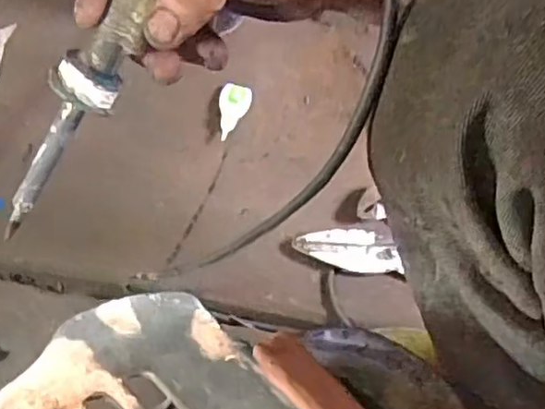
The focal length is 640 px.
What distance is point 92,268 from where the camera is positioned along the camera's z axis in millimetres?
603

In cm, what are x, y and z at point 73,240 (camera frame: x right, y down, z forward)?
(-19.7, 3.5, 61.1)

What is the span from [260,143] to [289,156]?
3.5 cm

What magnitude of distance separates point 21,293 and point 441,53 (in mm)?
458

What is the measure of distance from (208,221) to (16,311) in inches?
8.29

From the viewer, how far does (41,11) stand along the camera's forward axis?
0.721 m

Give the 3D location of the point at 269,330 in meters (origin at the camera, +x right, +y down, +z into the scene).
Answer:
(-0.005, 0.124, 0.625)

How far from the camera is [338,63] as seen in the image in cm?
76.1

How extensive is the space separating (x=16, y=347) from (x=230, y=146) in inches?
12.15

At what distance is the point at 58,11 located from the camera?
0.725 m

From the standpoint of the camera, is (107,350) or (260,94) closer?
(107,350)

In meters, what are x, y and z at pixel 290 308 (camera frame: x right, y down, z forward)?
(0.015, 0.102, 0.627)

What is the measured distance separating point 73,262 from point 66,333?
0.289 metres

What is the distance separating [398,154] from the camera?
0.277 m

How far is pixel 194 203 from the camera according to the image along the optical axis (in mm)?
658

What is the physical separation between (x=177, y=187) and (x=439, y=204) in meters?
0.418

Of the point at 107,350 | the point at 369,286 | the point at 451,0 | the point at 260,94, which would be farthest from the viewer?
the point at 260,94

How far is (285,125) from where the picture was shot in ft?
2.364

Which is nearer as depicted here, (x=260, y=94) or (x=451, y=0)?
(x=451, y=0)

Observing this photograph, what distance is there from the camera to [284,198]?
678 mm

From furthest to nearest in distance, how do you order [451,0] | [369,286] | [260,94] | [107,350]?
[260,94] > [369,286] > [107,350] > [451,0]

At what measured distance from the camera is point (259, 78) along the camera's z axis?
0.742 m
